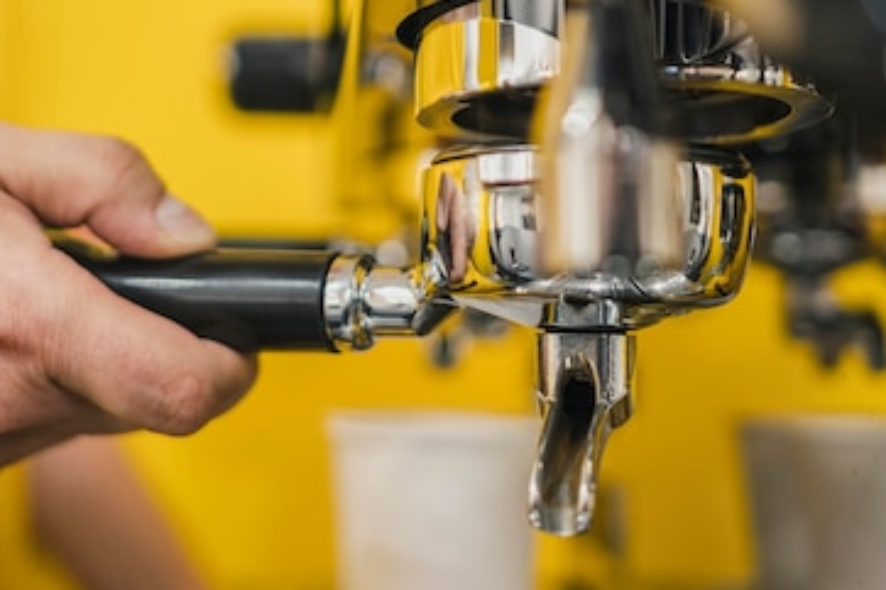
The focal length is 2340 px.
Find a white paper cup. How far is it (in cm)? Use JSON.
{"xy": [434, 559], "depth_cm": 68.1}
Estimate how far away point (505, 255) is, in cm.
47.4
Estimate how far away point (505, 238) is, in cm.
47.4
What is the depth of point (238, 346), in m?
0.555
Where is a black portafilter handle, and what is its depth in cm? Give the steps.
Position in the image: (226, 292)
Edges: (55, 243), (324, 309)
Span in the image = sqrt((324 - 55)**2 + (309 - 243)**2) = 277 px
Actual span ~ 6.5 cm
Distance = focal length * actual span / span in the image = 2340 * 6.5 / 277 = 54.9 cm
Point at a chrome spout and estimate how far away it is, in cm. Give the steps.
Position in the image: (576, 424)
Edges: (554, 532), (593, 334)
Span in the image = sqrt((593 - 554)**2 + (532 - 334)**2) = 202 px
Actual span ~ 4.3 cm
Distance = focal length * actual span / span in the image = 2340 * 4.3 / 202 = 49.8 cm
